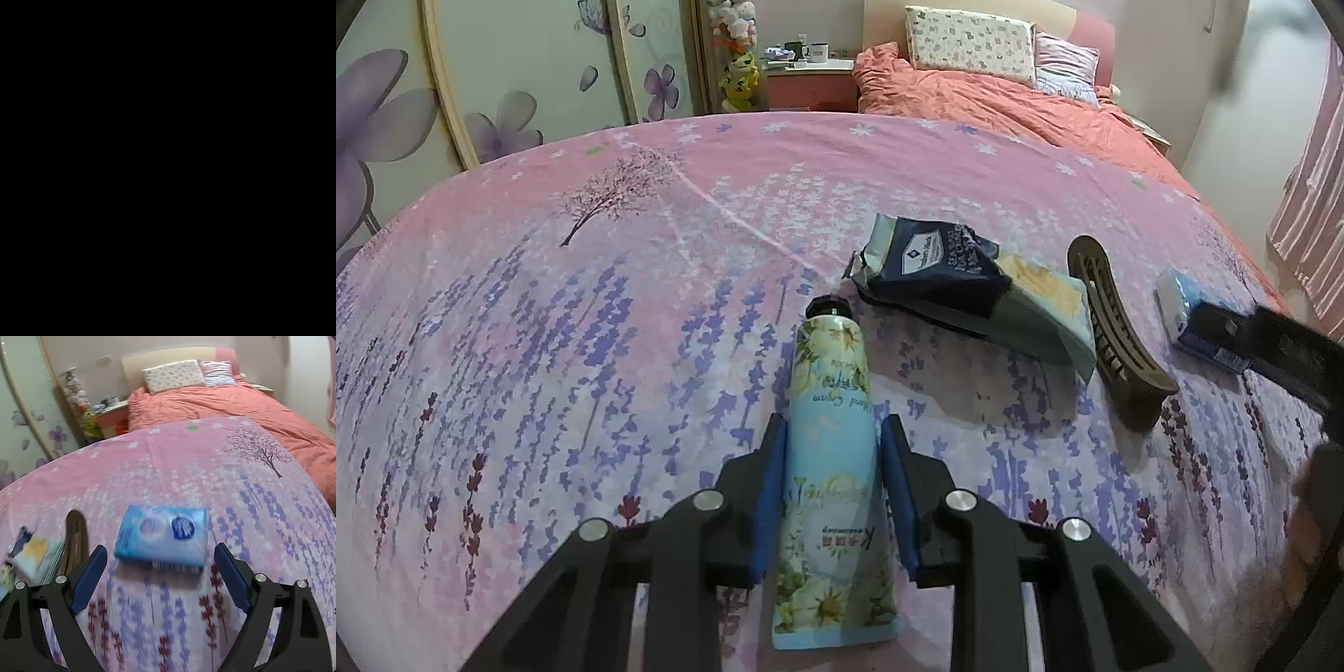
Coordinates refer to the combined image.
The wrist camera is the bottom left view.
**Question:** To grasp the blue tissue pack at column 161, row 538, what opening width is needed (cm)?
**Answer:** 7.0 cm, roughly.

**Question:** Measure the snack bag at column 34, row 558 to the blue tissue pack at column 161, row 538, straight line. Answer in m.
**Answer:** 0.135 m or so.

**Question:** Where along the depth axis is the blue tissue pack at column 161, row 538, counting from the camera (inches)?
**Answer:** Estimated at 4.6 in.

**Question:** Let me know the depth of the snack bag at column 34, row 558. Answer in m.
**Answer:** Estimated at 0.119 m.

